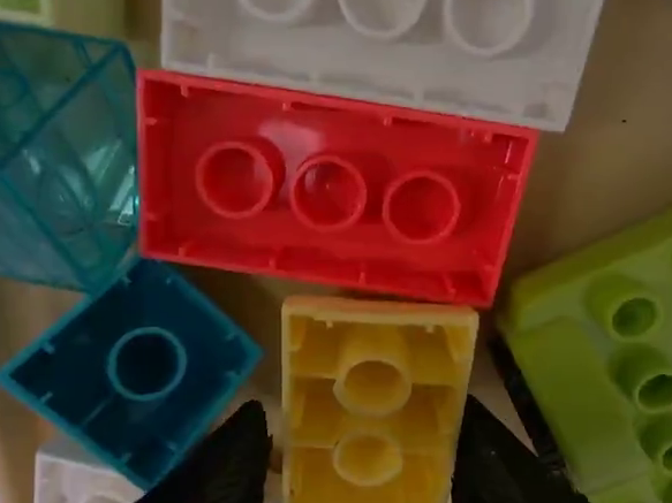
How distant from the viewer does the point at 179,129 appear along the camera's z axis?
80 mm

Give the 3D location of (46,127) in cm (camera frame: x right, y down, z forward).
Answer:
(-4.5, -1.9, 7.2)

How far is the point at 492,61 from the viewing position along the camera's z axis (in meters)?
0.070

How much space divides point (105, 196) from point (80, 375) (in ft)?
0.108

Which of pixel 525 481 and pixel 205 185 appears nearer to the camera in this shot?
pixel 525 481

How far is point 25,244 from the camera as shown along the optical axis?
7.7 centimetres

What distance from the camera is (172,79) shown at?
0.073 metres

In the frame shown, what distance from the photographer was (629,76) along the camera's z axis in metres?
0.080

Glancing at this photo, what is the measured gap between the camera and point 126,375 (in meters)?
0.084

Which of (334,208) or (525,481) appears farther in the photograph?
(334,208)

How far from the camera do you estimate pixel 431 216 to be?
0.081 meters

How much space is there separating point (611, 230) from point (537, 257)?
16 mm

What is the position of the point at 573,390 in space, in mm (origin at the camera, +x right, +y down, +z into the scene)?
(40, 23, 73)

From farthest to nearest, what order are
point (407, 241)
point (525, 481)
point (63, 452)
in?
point (63, 452) → point (407, 241) → point (525, 481)

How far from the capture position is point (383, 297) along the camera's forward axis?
0.298 ft

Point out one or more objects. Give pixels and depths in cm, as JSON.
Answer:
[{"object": "red brick", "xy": [327, 190], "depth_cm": 8.2}]

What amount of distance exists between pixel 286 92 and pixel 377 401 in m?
0.055

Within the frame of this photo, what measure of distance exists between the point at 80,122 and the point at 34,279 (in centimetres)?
3.0
